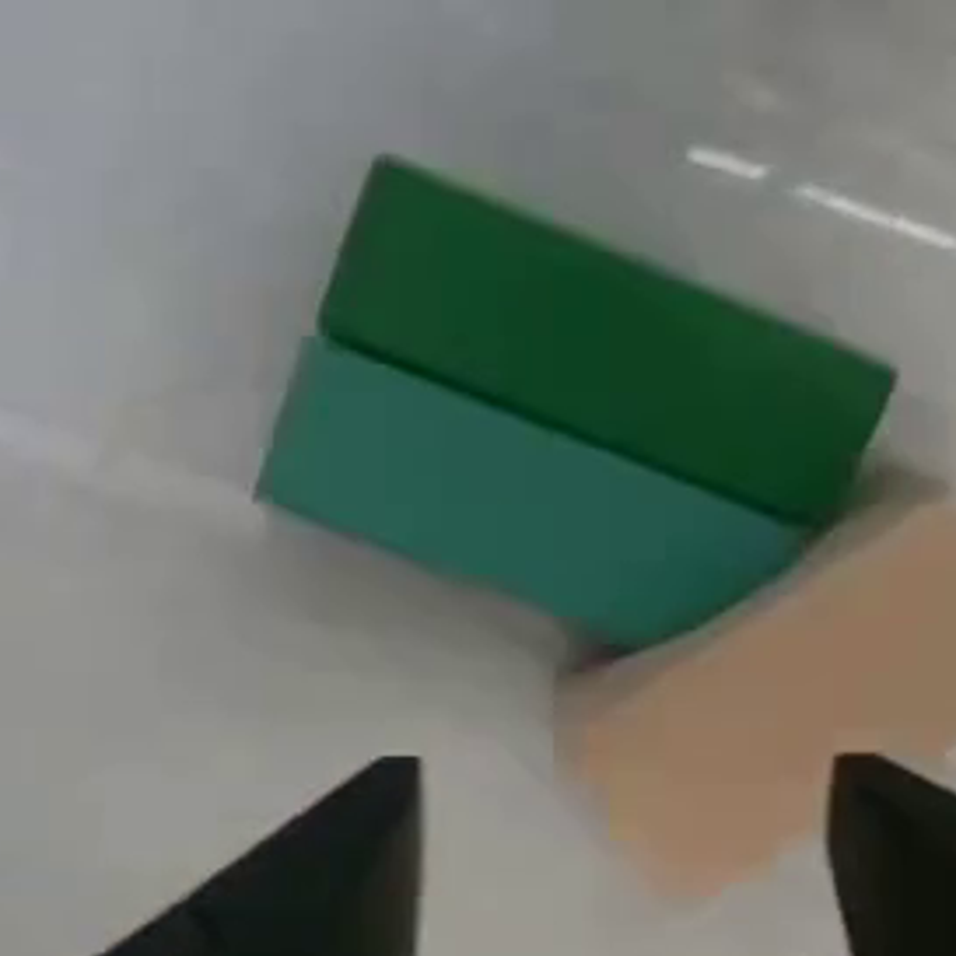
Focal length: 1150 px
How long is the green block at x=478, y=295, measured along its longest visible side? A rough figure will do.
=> 3 inches.
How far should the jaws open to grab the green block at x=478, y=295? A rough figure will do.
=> 1 inch.
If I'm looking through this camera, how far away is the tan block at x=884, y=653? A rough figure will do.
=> 6 inches.
